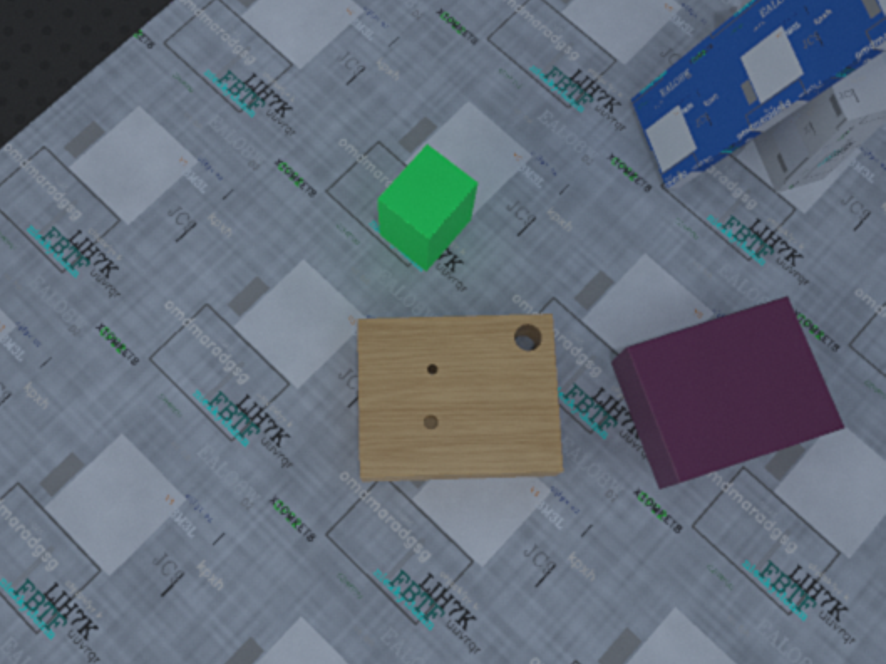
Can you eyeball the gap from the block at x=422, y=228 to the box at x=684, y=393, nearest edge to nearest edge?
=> about 12cm
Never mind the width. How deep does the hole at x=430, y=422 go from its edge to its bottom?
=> about 1cm
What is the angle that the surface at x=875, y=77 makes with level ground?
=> about 0 deg
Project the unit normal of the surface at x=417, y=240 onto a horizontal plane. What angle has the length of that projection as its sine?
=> about 89 deg
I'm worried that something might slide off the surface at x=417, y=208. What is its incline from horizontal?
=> about 0 deg
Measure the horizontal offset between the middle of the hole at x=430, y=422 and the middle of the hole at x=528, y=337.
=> about 8cm
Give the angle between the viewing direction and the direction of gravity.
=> about 15 deg
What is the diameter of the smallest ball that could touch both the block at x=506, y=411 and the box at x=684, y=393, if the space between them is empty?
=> about 4cm
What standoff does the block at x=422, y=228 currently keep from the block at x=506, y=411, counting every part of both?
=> about 4cm
